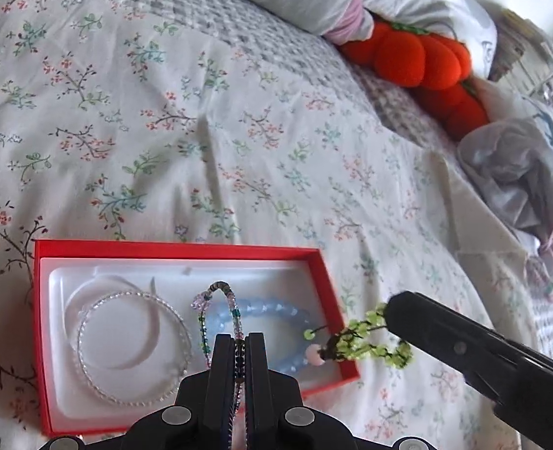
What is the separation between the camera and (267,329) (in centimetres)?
21.4

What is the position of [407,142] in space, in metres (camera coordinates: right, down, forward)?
(0.222, -0.140, 0.570)

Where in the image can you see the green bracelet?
(371, 347)

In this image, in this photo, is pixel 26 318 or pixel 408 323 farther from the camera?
pixel 26 318

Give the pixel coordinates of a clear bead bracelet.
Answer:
(88, 347)

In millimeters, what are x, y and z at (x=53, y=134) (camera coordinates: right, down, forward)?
(-182, -78, 250)

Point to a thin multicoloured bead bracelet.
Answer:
[217,296]

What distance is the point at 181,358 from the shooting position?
17.8 cm

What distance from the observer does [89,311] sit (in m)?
0.164

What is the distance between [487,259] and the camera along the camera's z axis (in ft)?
1.728

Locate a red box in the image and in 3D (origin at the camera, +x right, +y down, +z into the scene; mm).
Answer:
[41,327], at (-108, 47, 135)

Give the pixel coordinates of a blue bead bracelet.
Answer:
(273, 313)

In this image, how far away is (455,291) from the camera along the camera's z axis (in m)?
0.446

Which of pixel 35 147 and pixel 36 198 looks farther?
pixel 35 147

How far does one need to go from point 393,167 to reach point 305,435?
0.516 meters

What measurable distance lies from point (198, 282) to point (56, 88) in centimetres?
25.1

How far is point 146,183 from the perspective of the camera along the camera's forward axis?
27.0 cm

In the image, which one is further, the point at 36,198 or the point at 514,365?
the point at 36,198

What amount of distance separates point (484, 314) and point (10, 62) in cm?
66.9

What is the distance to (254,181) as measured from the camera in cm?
34.7

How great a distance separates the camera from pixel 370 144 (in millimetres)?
514

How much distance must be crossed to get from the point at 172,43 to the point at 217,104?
91 mm
